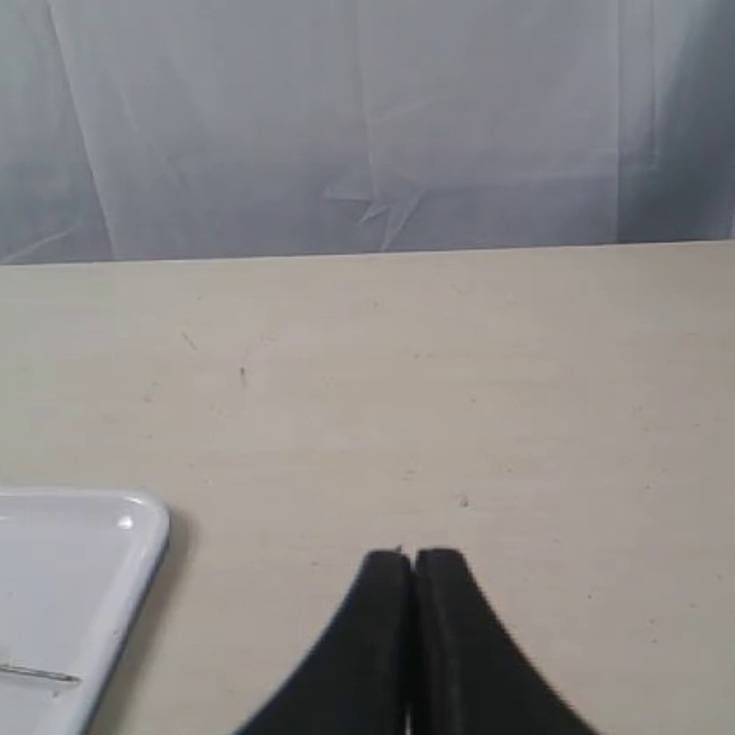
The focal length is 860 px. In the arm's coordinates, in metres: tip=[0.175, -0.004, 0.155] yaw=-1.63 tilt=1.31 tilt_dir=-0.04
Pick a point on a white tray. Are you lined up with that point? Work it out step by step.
White tray: at (34, 577)
Going straight down, the gripper lands: below the image
Gap right in the image ≈ -0.172 m
Gap up in the image ≈ 0.182 m
Image right, in the arm's axes = (cos(yaw), sin(yaw)) = (cos(-1.63), sin(-1.63)) = (-0.059, -0.998)
Image up, in the arm's axes = (-sin(yaw), cos(yaw)) = (0.998, -0.059)
Move = gap right * image right + gap up * image up = -0.172 * (-0.059, -0.998) + 0.182 * (0.998, -0.059) = (0.192, 0.161) m
Target = tip + move = (0.175, -0.004) + (0.192, 0.161) = (0.367, 0.157) m
Length of the move = sqrt(0.192^2 + 0.161^2) = 0.251 m
Lined up (within 0.02 m)? 0.251 >= 0.02, so no
